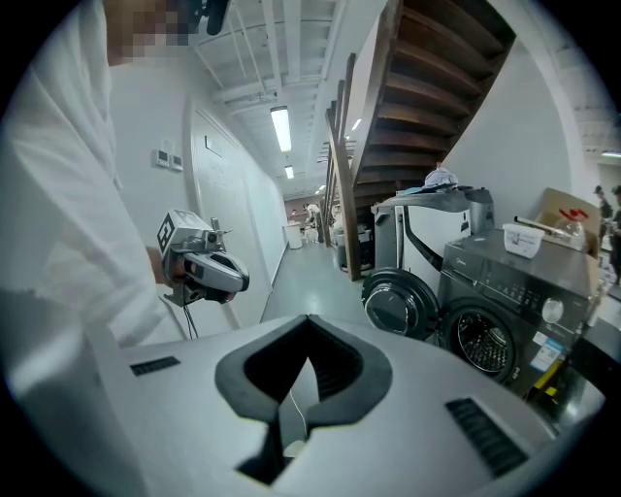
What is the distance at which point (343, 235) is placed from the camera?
87.08 inches

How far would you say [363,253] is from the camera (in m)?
2.121

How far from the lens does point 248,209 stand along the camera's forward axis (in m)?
1.770

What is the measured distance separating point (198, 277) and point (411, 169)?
2337mm

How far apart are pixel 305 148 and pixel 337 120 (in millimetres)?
1910

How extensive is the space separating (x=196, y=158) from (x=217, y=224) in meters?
0.499

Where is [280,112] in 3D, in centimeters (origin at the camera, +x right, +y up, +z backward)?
(-33.7, 150.1, -126.6)

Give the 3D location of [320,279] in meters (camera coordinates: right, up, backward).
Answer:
(0.150, -0.507, -2.319)

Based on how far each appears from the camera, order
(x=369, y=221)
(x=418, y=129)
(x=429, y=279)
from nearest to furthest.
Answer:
(x=429, y=279) < (x=418, y=129) < (x=369, y=221)

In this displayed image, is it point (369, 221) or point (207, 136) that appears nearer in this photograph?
point (207, 136)

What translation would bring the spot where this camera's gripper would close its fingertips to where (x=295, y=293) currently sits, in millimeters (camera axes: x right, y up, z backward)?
(-216, -596, -1897)

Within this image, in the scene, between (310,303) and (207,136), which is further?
(310,303)

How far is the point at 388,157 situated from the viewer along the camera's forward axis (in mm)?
1390

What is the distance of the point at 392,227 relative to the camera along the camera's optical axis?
3.229 feet

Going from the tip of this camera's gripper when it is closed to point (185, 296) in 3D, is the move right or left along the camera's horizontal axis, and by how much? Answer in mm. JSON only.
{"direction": "left", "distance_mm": 199}

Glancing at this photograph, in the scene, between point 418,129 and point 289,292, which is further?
point 289,292

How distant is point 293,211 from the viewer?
13.872 feet

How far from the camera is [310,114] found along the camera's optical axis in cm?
180.3

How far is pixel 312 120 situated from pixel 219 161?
71.99 inches

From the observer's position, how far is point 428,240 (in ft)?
2.441

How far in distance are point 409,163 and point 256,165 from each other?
2413 millimetres

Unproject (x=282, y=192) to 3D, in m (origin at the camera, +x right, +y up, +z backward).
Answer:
(-0.823, 1.587, -4.055)

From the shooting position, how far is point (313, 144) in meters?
2.880

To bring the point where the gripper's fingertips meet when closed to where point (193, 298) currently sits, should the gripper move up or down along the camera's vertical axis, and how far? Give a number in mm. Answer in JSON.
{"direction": "down", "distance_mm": 35}

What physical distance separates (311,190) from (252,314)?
3.615m

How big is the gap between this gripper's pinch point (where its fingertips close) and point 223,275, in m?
0.129

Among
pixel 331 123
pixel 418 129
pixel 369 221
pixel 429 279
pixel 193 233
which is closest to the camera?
pixel 193 233
